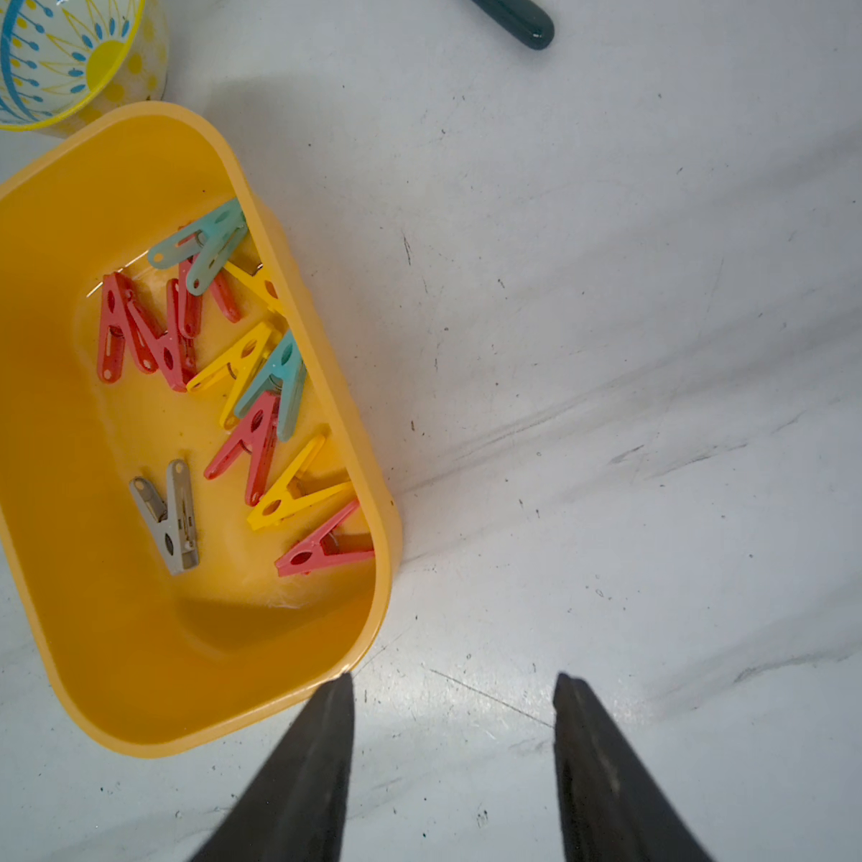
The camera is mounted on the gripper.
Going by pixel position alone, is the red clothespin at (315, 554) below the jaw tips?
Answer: no
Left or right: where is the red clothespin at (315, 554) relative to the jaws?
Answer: left
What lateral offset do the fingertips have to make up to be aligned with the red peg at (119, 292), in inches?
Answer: left: 7.4 inches
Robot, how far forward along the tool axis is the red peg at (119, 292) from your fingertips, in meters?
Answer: 0.206 meters
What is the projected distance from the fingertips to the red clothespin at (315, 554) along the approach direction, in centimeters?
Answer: 12.8 centimeters
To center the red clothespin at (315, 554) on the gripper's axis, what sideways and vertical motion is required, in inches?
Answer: left: 2.9 inches, then down: 2.8 inches
